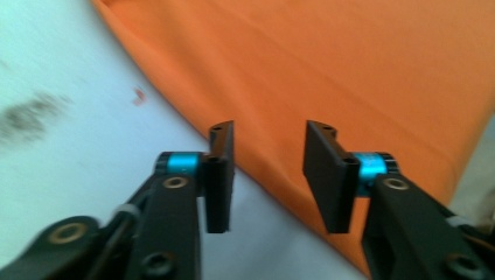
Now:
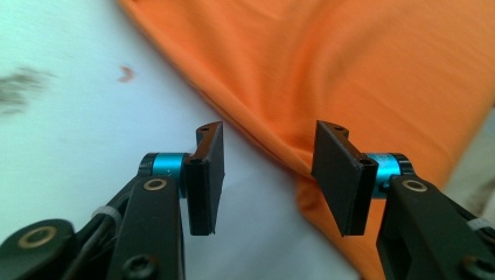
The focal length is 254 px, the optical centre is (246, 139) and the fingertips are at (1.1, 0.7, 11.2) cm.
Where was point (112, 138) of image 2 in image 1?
[129, 160]
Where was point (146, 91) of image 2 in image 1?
[158, 113]
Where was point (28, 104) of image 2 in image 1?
[47, 130]
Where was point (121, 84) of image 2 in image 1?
[136, 106]
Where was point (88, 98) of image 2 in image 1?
[103, 122]
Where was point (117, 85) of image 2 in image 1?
[131, 108]
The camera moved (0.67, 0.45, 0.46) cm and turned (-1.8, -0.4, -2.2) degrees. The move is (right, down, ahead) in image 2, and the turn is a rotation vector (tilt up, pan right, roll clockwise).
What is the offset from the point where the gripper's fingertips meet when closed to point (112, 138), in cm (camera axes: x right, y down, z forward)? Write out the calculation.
In image 1: (129, 160)
Lens distortion: small
Corrected for the turn = (129, 160) rotated by (1.8, 0.4, 2.2) degrees = (131, 147)
Disparity in x = 131 - 112 = 19 px
Pixels from centre = 131 - 246 = -115 px
Depth = (focal length * move right - pixels from centre * move ahead) / disparity = (254 * 0.67 - (-115) * 0.46) / 19 = (170.18 - (-52.9)) / 19 = 223.08 / 19 = 11.7 cm
Right of the camera = (x - centre x) * depth / focal length = (112 - 246) * 11.7 / 254 = -6.2 cm
Down from the camera = (y - centre y) * depth / focal length = (138 - 139) * 11.7 / 254 = 0.0 cm
From the fingertips = (right, down, depth) - fingertips = (-6.2, 0.0, 11.7) - (1.1, 0.7, 11.2) = (-7.3, -0.7, 0.5) cm
Between the fingers? no
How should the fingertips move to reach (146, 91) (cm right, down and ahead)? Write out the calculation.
In image 1: (158, 113)
Lens distortion: small
Corrected for the turn = (158, 113) rotated by (1.8, 0.4, 2.2) degrees = (161, 102)
Disparity in x = 161 - 146 = 15 px
Pixels from centre = 161 - 246 = -85 px
Depth = (focal length * move right - pixels from centre * move ahead) / disparity = (254 * 0.67 - (-85) * 0.46) / 15 = (170.18 - (-39.1)) / 15 = 209.28 / 15 = 14.0 cm
Right of the camera = (x - centre x) * depth / focal length = (146 - 246) * 14.0 / 254 = -5.5 cm
Down from the camera = (y - centre y) * depth / focal length = (91 - 139) * 14.0 / 254 = -2.6 cm
From the fingertips = (right, down, depth) - fingertips = (-5.5, -2.6, 14.0) - (1.1, 0.7, 11.2) = (-6.6, -3.3, 2.8) cm
Between the fingers? no
